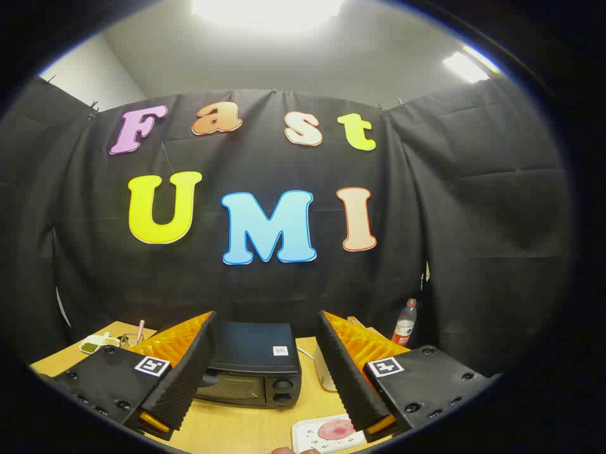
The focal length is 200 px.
Which is at less depth: the toaster oven at x=252, y=369 or pixel x=370, y=243? -> the toaster oven at x=252, y=369
Estimate the camera's range to pixel x=163, y=112. Roughly is fine. Write numbers in words. -> sixty-six centimetres
Check if pixel x=350, y=136 is closer to camera than pixel x=113, y=236. True or false? -> false
Depth reading at the plastic bottle at x=404, y=321? Roughly is fine. Write numbers in words. -> fifty-two centimetres
Farther one, pixel x=282, y=309 or pixel x=383, y=326? -> pixel x=383, y=326
Tell me how far into the scene pixel x=400, y=123 sits, measured from the camera. Roughly is fine. Write numbers in words. -> ninety-nine centimetres
